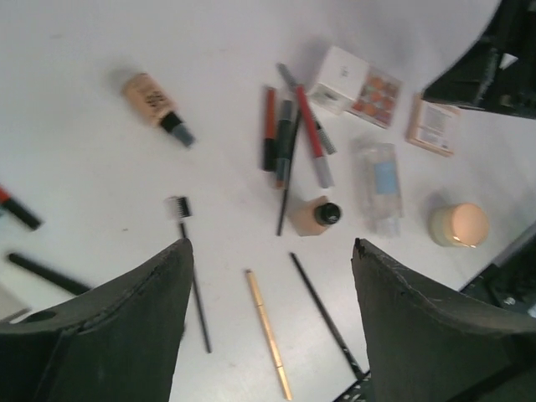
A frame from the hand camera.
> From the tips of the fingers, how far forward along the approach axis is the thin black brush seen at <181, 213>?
About 6.6 inches.
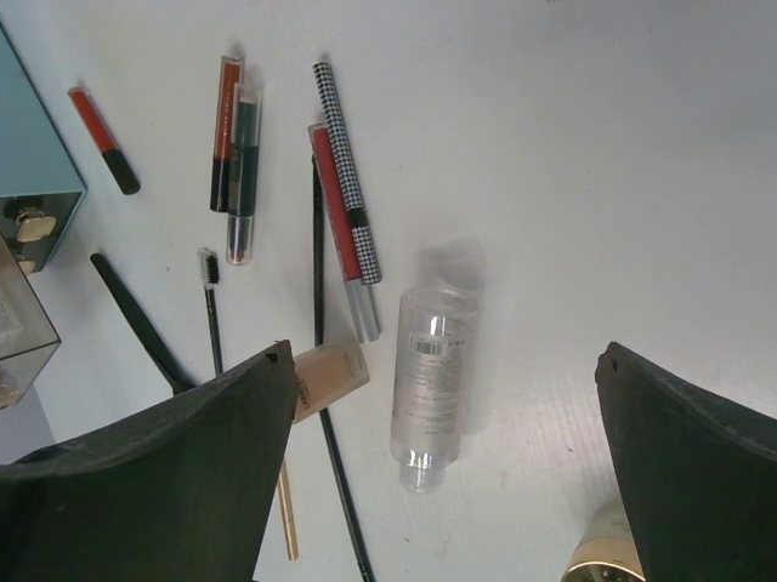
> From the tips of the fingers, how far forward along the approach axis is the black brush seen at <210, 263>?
About 7.3 inches.
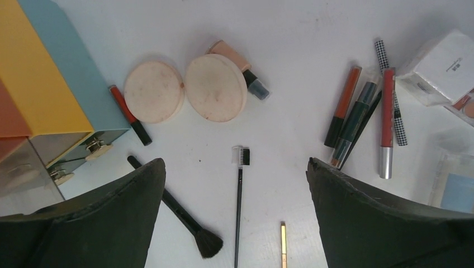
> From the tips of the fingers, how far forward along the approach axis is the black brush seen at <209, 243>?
About 0.7 inches.
